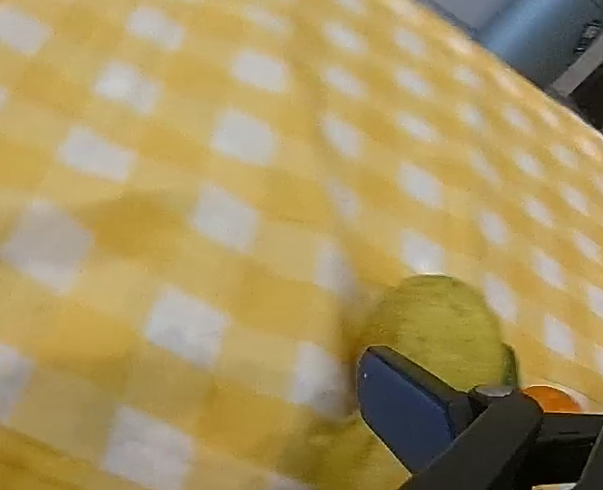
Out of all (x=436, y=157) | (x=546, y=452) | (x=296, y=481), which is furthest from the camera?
(x=436, y=157)

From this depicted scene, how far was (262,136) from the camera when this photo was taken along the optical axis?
34.9cm

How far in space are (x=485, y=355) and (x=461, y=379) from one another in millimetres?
16

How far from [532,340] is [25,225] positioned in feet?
1.01

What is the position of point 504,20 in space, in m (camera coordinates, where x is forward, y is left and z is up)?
(1.685, -0.562, 0.580)

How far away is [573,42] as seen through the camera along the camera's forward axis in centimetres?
160.5

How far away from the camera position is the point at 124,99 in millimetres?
315

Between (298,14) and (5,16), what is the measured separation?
8.66 inches

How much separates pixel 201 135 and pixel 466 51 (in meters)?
0.37

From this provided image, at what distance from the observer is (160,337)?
0.843 ft

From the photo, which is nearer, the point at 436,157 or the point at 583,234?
the point at 436,157

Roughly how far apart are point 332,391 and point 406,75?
0.29 m

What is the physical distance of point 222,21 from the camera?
395 mm

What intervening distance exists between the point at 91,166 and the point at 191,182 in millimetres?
48

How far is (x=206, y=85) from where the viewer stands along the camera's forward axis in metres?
0.35

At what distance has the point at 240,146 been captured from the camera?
13.27 inches

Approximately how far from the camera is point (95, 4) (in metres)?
0.34

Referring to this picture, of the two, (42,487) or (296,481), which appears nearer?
(42,487)

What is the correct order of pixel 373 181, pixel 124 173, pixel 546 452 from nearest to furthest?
pixel 546 452
pixel 124 173
pixel 373 181

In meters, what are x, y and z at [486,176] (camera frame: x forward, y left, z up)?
(0.486, -0.138, 0.048)

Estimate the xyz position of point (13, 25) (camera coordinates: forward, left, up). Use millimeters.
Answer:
(300, 140, 109)

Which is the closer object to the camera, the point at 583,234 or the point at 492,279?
the point at 492,279

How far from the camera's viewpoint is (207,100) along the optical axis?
34.6 centimetres
